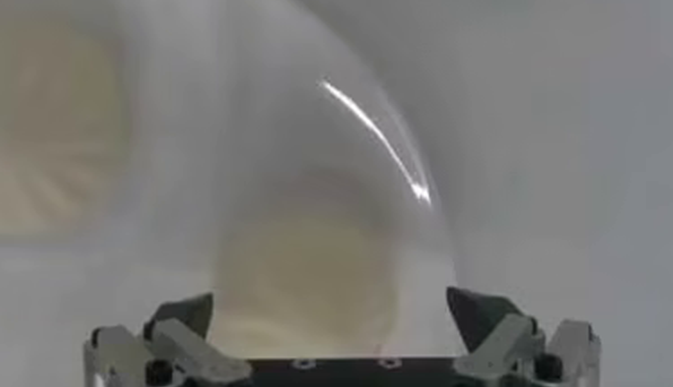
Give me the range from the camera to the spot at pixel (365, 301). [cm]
28.8 centimetres

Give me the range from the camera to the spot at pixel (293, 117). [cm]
25.8 centimetres

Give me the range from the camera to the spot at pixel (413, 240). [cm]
28.9 centimetres

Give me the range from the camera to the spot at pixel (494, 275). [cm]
32.1 centimetres

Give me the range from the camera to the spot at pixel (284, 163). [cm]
26.3 centimetres

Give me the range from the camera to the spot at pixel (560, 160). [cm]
33.0 centimetres

